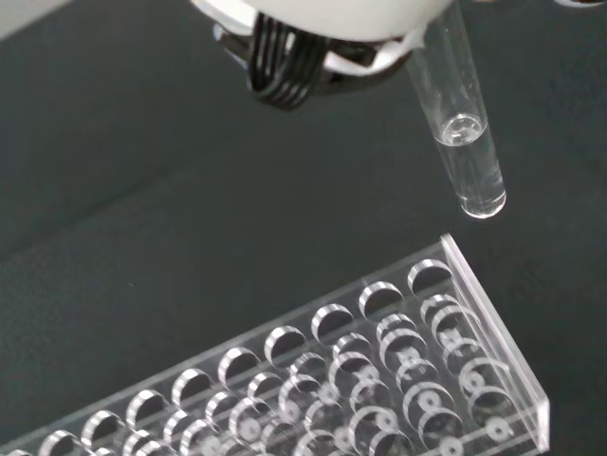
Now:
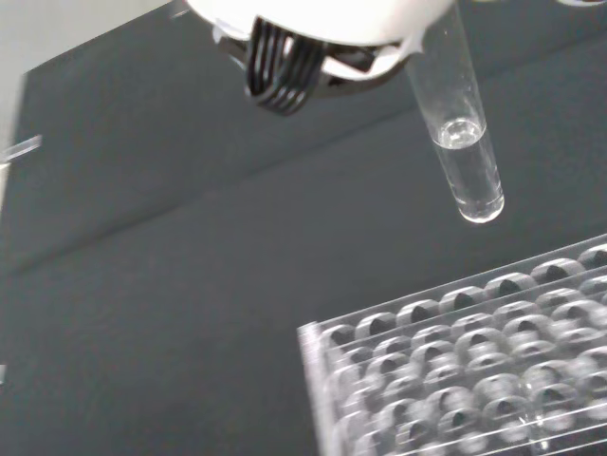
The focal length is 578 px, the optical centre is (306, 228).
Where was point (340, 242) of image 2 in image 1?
[88, 329]
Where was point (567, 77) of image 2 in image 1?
[317, 132]
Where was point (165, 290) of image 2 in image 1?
out of view
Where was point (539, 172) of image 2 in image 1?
[284, 235]
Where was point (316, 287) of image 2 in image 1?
[58, 384]
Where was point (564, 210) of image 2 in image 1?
[303, 275]
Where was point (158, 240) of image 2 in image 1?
out of view
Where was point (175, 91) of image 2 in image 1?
out of view
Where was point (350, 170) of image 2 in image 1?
[108, 244]
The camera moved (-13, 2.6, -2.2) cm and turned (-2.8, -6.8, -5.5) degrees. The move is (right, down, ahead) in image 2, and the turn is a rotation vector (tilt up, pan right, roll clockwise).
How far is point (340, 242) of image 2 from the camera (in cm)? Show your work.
Match in image 1: (88, 329)
Lens distortion: small
Without the rotation = (88, 329) rotated by (2.8, 6.8, 5.5) degrees = (158, 280)
Parallax in x = 158 − 340 = -182 px
Pixels from centre = 158 − 306 = -148 px
Depth = (focal length × move right − pixels from centre × move ahead) ÷ parallax = (578 × (-13) − (-148) × (-2.2)) ÷ (-182) = (-7514 − 325.6) ÷ (-182) = -7839.6 ÷ (-182) = 43.1 cm
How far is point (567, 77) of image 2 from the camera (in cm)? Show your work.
Match in image 1: (317, 132)
Lens distortion: small
Without the rotation = (317, 132) rotated by (2.8, 6.8, 5.5) degrees = (397, 106)
Parallax in x = 397 − 567 = -170 px
Pixels from centre = 397 − 306 = 91 px
Depth = (focal length × move right − pixels from centre × move ahead) ÷ parallax = (578 × (-13) − 91 × (-2.2)) ÷ (-170) = (-7514 − (-200.2)) ÷ (-170) = -7313.8 ÷ (-170) = 43.0 cm
